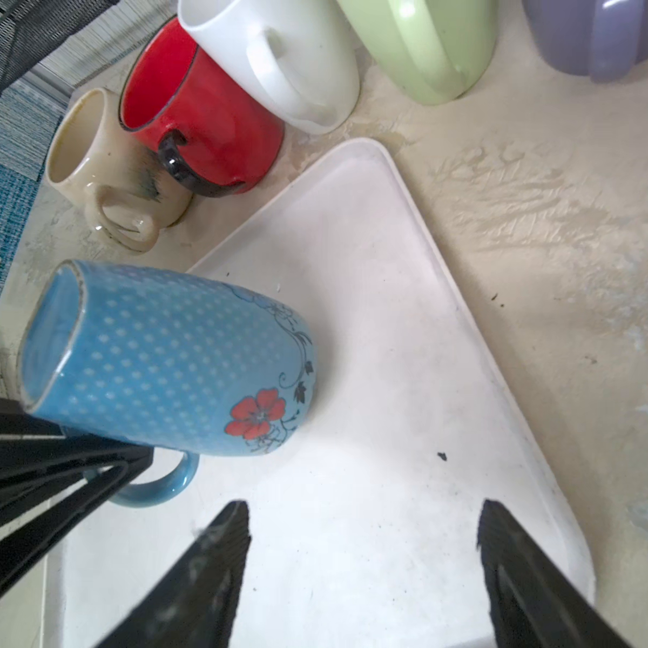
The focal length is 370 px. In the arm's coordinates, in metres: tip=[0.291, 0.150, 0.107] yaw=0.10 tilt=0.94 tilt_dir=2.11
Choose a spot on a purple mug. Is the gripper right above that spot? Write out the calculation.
Purple mug: at (594, 36)
Spot straight below the gripper: (457, 498)
Error right in the image ≈ 0.081 m
Error up in the image ≈ 0.149 m
Image right, in the arm's axes = (cos(yaw), sin(yaw)) = (cos(0.10), sin(0.10)) = (0.995, 0.100)
Image up, in the arm's axes = (-sin(yaw), cos(yaw)) = (-0.100, 0.995)
Move = error right * image right + error up * image up = 0.081 * (0.995, 0.100) + 0.149 * (-0.100, 0.995) = (0.066, 0.156) m
New position = tip + move = (0.291, 0.150) + (0.066, 0.156) = (0.357, 0.306) m
Length of the move = sqrt(0.066^2 + 0.156^2) = 0.169 m
Lined up (within 0.02 m)? 0.169 >= 0.02, so no
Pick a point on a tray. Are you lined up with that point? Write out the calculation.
Tray: at (364, 563)
Spot straight below the gripper: (457, 498)
Error right in the image ≈ -0.049 m
Error up in the image ≈ -0.029 m
Image right, in the arm's axes = (cos(yaw), sin(yaw)) = (cos(0.10), sin(0.10)) = (0.995, 0.100)
Image up, in the arm's axes = (-sin(yaw), cos(yaw)) = (-0.100, 0.995)
Move = error right * image right + error up * image up = -0.049 * (0.995, 0.100) + (-0.029) * (-0.100, 0.995) = (-0.046, -0.034) m
New position = tip + move = (0.291, 0.150) + (-0.046, -0.034) = (0.245, 0.116) m
Length of the move = sqrt((-0.046)^2 + (-0.034)^2) = 0.057 m
Lined up (within 0.02 m)? 0.057 >= 0.02, so no
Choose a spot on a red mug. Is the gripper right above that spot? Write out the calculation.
Red mug: at (213, 136)
Spot straight below the gripper: (457, 498)
Error right in the image ≈ -0.137 m
Error up in the image ≈ 0.218 m
Image right, in the arm's axes = (cos(yaw), sin(yaw)) = (cos(0.10), sin(0.10)) = (0.995, 0.100)
Image up, in the arm's axes = (-sin(yaw), cos(yaw)) = (-0.100, 0.995)
Move = error right * image right + error up * image up = -0.137 * (0.995, 0.100) + 0.218 * (-0.100, 0.995) = (-0.158, 0.203) m
New position = tip + move = (0.291, 0.150) + (-0.158, 0.203) = (0.133, 0.353) m
Length of the move = sqrt((-0.158)^2 + 0.203^2) = 0.257 m
Lined up (within 0.02 m)? 0.257 >= 0.02, so no
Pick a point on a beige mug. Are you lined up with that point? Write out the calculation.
Beige mug: at (105, 171)
Spot straight below the gripper: (457, 498)
Error right in the image ≈ -0.231 m
Error up in the image ≈ 0.212 m
Image right, in the arm's axes = (cos(yaw), sin(yaw)) = (cos(0.10), sin(0.10)) = (0.995, 0.100)
Image up, in the arm's axes = (-sin(yaw), cos(yaw)) = (-0.100, 0.995)
Move = error right * image right + error up * image up = -0.231 * (0.995, 0.100) + 0.212 * (-0.100, 0.995) = (-0.251, 0.188) m
New position = tip + move = (0.291, 0.150) + (-0.251, 0.188) = (0.040, 0.338) m
Length of the move = sqrt((-0.251)^2 + 0.188^2) = 0.314 m
Lined up (within 0.02 m)? 0.314 >= 0.02, so no
